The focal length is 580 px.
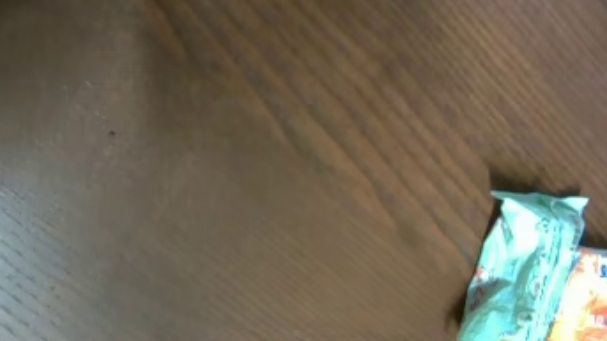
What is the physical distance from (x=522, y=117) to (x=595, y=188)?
75mm

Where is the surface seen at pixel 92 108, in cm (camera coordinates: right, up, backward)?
(-10.7, 3.2, -28.1)

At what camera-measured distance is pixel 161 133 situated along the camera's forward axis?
296 millimetres

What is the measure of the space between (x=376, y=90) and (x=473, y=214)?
101 mm

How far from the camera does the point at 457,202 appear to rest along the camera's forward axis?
369 millimetres

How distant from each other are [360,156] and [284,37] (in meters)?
0.080

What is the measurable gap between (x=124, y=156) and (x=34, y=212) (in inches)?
2.13

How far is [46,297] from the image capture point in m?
0.278

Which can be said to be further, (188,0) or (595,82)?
(595,82)

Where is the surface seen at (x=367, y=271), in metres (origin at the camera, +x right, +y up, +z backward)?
(0.036, -0.060, -0.349)

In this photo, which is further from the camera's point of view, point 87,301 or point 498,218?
point 498,218

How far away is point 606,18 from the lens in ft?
1.311

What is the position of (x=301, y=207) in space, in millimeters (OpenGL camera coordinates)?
(-2, -21, -329)

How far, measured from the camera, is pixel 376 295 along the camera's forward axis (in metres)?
0.353

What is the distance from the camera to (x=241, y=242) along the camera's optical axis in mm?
317

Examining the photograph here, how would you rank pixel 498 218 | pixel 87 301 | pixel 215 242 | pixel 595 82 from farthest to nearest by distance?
pixel 595 82 > pixel 498 218 > pixel 215 242 > pixel 87 301

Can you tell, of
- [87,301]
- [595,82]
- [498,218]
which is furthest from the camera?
[595,82]

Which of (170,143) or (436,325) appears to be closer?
(170,143)

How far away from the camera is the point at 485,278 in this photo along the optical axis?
367mm

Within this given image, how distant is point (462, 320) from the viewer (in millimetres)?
362

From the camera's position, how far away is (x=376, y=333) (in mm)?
355

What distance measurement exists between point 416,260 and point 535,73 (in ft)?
0.450

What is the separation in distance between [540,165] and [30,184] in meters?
0.307
